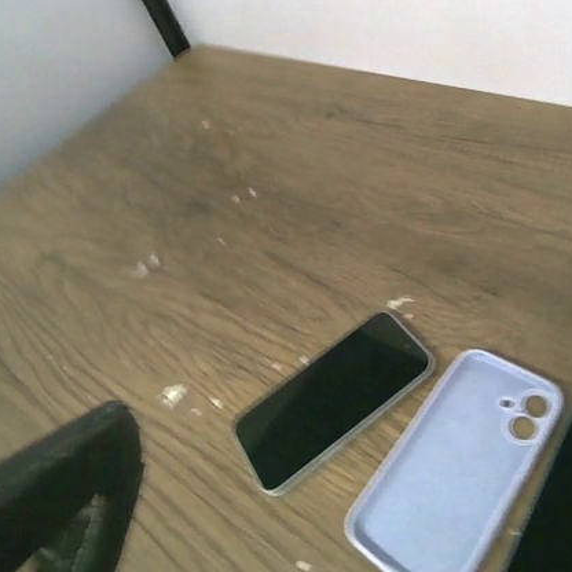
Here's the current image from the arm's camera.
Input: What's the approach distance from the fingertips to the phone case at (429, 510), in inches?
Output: 6.0 inches
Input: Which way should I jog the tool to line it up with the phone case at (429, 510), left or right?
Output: Right
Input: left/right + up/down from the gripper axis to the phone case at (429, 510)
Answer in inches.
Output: Right 1.4 inches and down 8.4 inches
